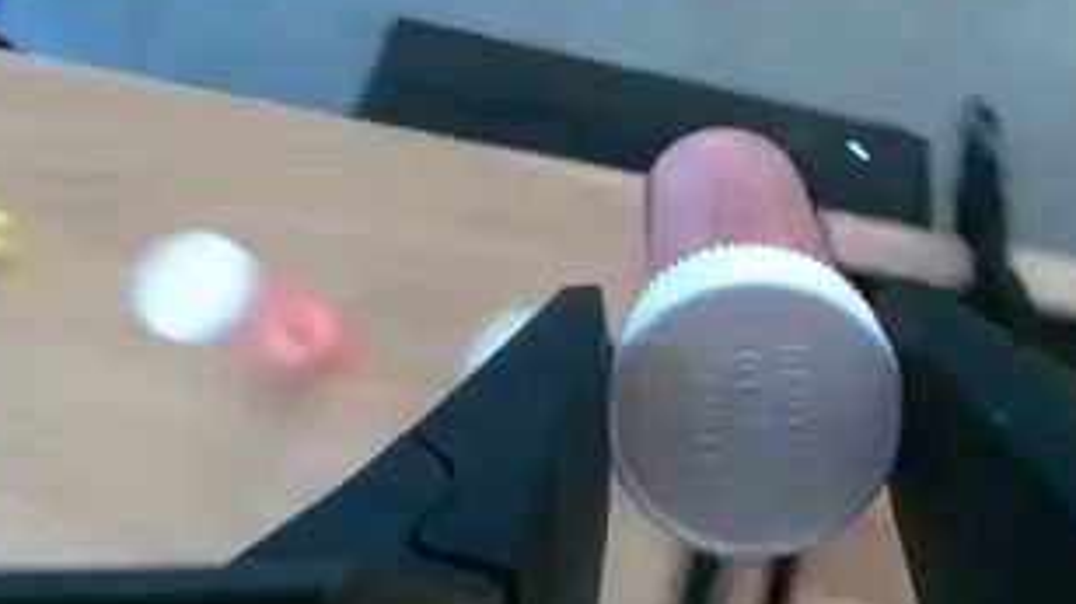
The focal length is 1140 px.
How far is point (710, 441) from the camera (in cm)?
9.3
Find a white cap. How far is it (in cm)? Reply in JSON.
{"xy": [756, 375], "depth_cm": 9.2}
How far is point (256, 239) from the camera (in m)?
0.340
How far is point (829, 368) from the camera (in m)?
0.092
